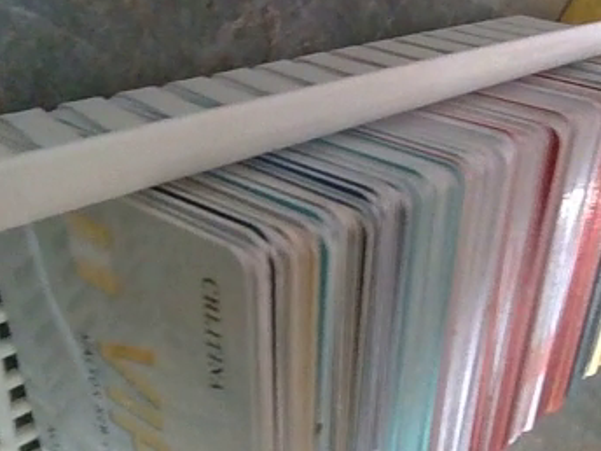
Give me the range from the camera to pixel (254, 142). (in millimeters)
86 mm
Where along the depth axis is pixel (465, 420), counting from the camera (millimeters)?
133 mm
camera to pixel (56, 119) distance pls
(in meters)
0.099 m
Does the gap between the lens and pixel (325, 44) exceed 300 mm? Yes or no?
no
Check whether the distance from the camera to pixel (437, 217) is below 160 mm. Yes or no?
yes
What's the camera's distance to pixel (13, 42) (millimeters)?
103 mm
